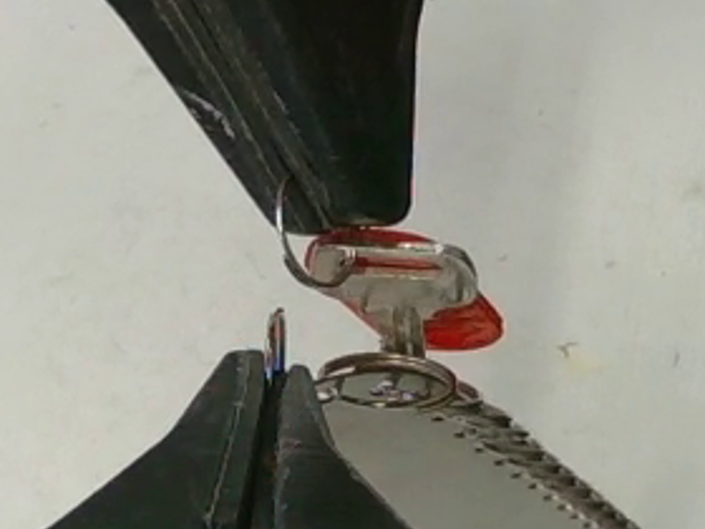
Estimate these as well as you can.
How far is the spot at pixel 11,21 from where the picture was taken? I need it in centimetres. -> Approximately 82 cm
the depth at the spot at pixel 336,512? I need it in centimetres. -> Approximately 9 cm
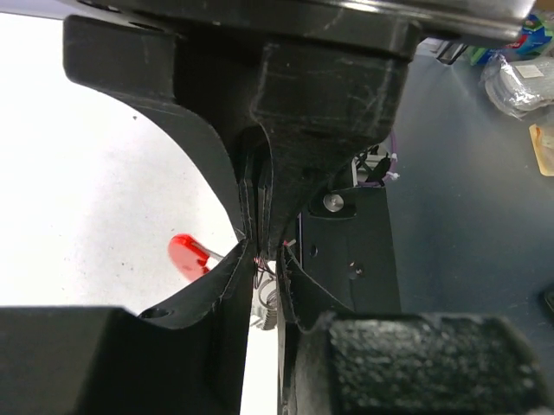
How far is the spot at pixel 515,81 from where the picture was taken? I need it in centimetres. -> Approximately 58 cm
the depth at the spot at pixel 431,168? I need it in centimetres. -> Approximately 56 cm
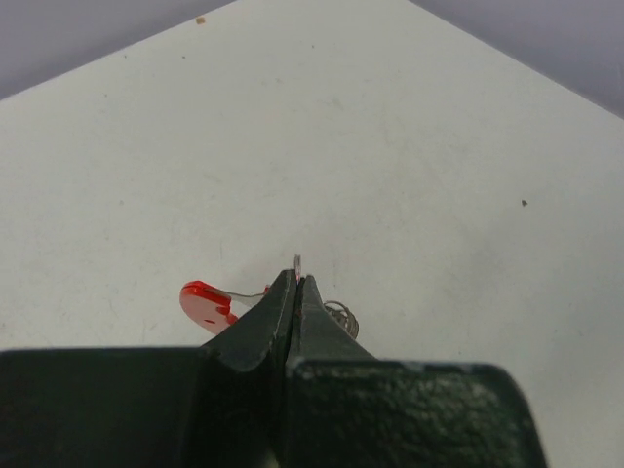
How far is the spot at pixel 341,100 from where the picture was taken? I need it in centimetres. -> Approximately 44 cm
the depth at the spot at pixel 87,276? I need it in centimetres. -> Approximately 32 cm
